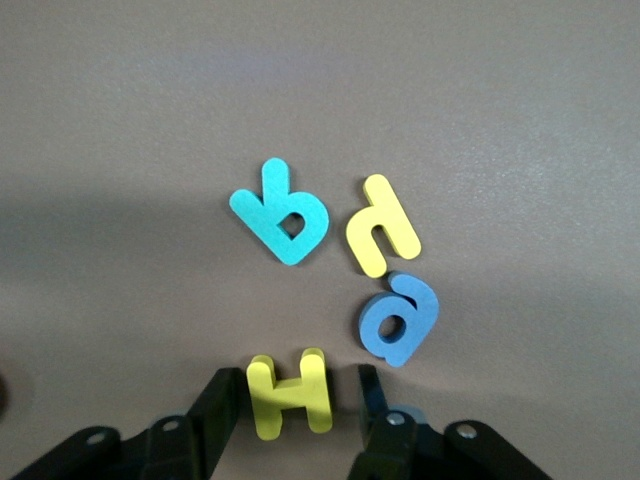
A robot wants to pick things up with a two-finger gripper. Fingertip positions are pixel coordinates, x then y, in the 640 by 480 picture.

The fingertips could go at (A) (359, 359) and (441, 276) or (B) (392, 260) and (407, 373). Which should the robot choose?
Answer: A

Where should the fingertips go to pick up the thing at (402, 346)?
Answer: [[369, 156], [407, 376]]

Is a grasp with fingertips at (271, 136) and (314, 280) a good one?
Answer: Yes

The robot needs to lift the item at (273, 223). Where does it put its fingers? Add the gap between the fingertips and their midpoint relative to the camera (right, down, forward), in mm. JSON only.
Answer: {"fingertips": [[237, 254], [332, 169]], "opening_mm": 48, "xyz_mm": [-14, -11, 146]}

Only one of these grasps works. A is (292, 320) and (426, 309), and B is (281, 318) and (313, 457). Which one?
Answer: B

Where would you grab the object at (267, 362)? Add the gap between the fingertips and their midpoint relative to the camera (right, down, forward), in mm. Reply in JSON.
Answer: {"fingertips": [[225, 394], [356, 384]], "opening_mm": 52, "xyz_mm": [-12, 58, 153]}

